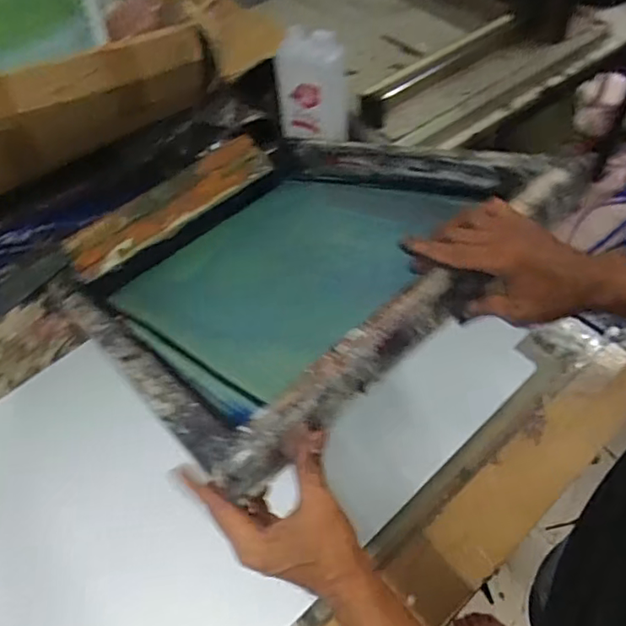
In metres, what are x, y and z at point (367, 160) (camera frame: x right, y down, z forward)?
(0.074, -0.208, 0.756)

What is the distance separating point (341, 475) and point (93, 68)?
60.7 centimetres

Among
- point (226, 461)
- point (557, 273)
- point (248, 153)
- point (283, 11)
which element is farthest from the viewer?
point (283, 11)

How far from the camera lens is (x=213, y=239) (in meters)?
0.810

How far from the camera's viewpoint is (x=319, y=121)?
90.5 cm

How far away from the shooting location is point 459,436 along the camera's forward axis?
699 millimetres

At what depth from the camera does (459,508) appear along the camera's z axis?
631 mm

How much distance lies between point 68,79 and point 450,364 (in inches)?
24.18

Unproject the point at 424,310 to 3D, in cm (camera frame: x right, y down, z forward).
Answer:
(9.2, -0.2, 45.6)

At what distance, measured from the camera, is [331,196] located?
78.4 centimetres

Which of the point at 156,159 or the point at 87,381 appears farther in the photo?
the point at 156,159

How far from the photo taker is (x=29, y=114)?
0.725 m

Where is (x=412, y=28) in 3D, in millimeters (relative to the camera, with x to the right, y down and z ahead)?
(230, -661, 1287)

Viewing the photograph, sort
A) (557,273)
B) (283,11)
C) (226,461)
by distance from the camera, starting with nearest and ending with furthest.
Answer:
(226,461) → (557,273) → (283,11)

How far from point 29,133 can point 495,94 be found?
2.746 feet

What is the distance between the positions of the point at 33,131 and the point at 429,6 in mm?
933

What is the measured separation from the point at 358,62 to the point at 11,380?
0.881 meters

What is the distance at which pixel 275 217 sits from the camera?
31.55 inches

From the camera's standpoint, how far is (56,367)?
0.765m

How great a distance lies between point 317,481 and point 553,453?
0.369 metres

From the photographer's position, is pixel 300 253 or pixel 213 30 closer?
pixel 300 253

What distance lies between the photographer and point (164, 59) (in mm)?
774
